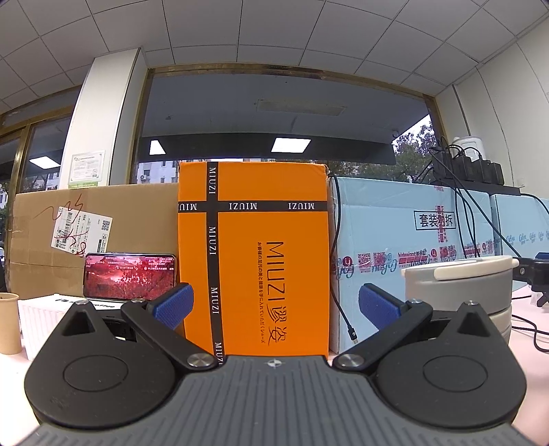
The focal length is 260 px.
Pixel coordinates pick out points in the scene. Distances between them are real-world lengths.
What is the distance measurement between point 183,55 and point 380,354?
8.518 feet

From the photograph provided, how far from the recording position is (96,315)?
2.98 inches

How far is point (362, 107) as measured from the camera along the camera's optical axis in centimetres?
297.8

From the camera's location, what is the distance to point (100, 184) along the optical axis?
1480 mm

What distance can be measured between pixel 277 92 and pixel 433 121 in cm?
195.5

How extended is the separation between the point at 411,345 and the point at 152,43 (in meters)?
2.52

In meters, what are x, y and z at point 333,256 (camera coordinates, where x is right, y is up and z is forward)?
(0.087, -0.049, 0.380)

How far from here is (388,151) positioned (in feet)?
12.18

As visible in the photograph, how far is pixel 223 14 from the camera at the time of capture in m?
1.47

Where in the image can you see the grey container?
(458, 285)

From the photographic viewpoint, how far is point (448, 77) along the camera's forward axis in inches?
80.70

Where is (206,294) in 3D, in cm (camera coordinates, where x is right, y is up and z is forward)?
(-8.9, -9.1, 31.6)

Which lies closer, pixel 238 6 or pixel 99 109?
pixel 238 6

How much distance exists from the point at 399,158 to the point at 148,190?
12.911 ft

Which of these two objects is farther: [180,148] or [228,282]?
[180,148]

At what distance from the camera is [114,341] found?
60mm

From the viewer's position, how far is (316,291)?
13.56 inches

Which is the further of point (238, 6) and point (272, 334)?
point (238, 6)
